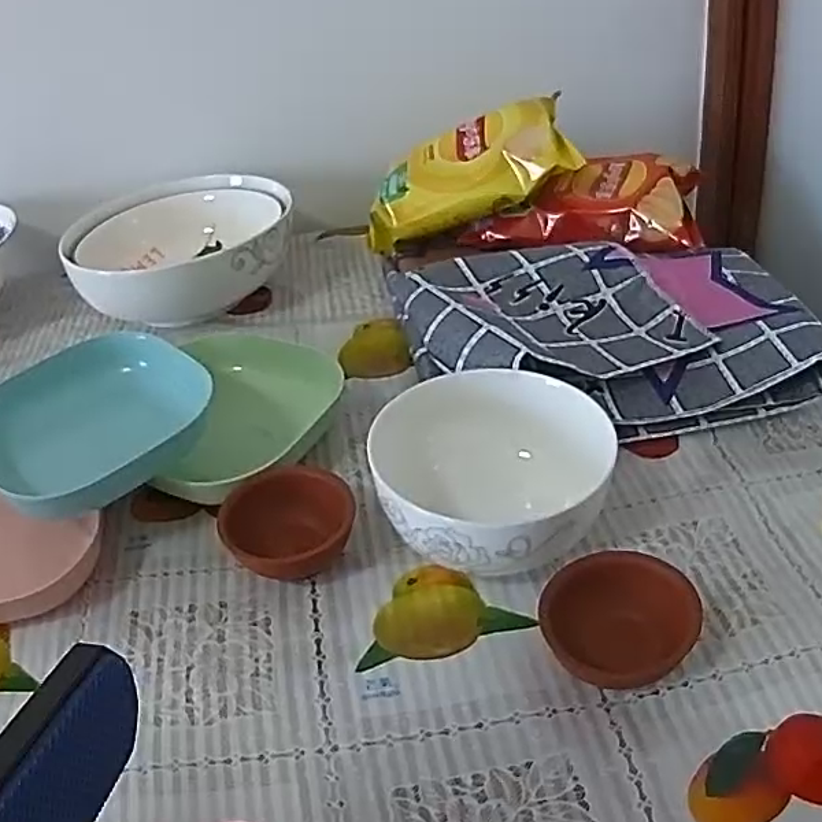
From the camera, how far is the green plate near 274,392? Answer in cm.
The green plate near 274,392 sits 54.6 centimetres from the camera.
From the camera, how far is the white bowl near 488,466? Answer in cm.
The white bowl near 488,466 sits 45.4 centimetres from the camera.
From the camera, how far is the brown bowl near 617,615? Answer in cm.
The brown bowl near 617,615 sits 37.2 centimetres from the camera.
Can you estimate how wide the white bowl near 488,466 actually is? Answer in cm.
The physical width of the white bowl near 488,466 comes out to 11.7 centimetres.
